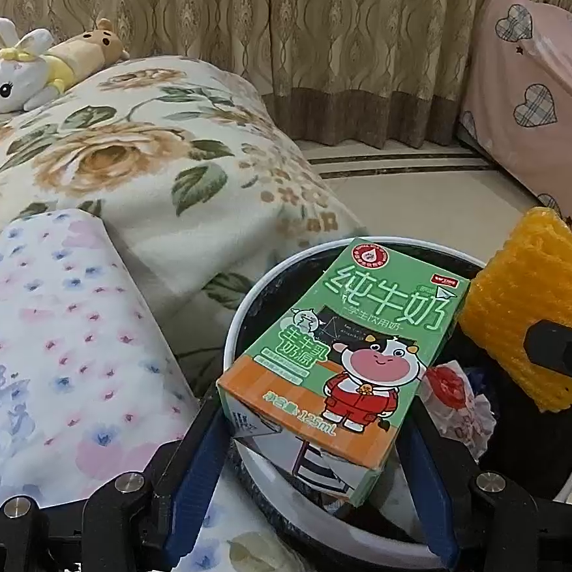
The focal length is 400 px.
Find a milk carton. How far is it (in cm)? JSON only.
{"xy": [338, 362], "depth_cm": 10.6}
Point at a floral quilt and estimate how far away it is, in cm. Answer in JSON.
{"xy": [100, 163], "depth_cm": 37.3}
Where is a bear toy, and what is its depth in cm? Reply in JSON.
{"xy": [94, 49], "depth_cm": 63.1}
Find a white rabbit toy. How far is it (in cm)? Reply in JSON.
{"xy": [19, 78], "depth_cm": 48.5}
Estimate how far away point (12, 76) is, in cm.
47.6
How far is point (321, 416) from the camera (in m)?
0.094
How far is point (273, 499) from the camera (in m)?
0.155
